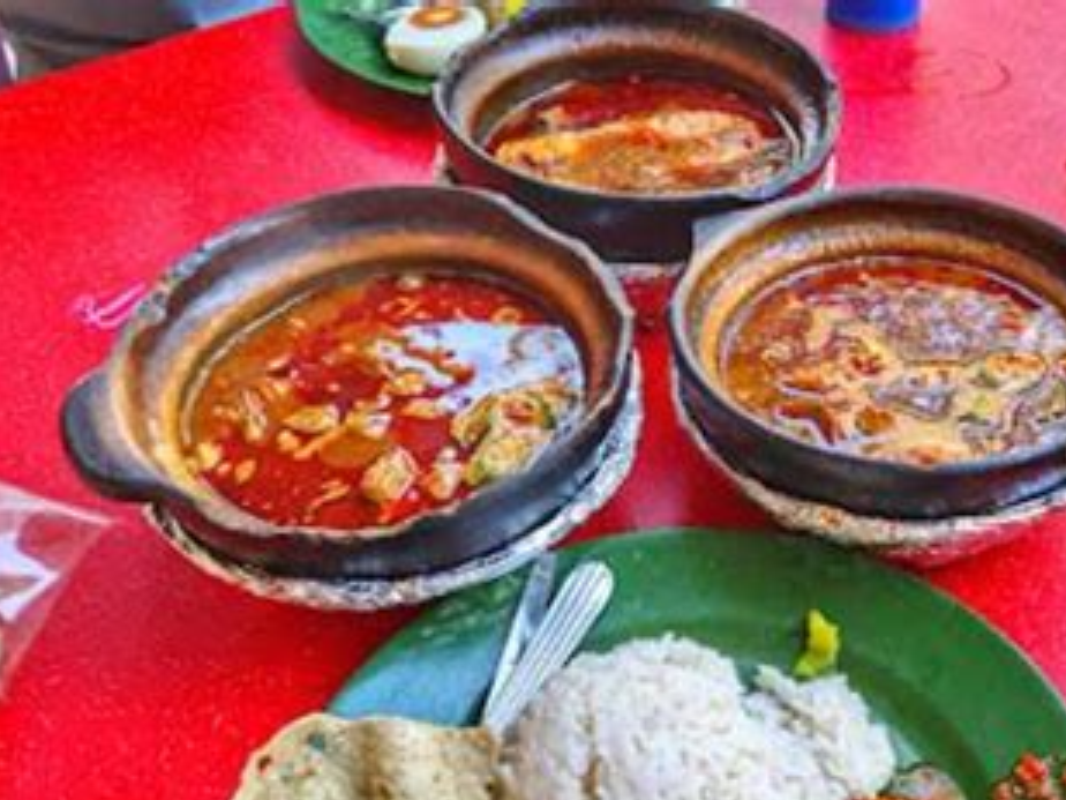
I want to know how far the black clay pot at (299, 264) is from the camera. Give it in millimeters. Format: JSON
=> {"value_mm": 774}
Taking 400 mm as the threshold, is the fork at (500, 725) beyond it from the camera? Format: JSON
=> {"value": true}
Report the depth value at the spoon at (500, 718). Give it in millimeters. Format: JSON
=> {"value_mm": 691}
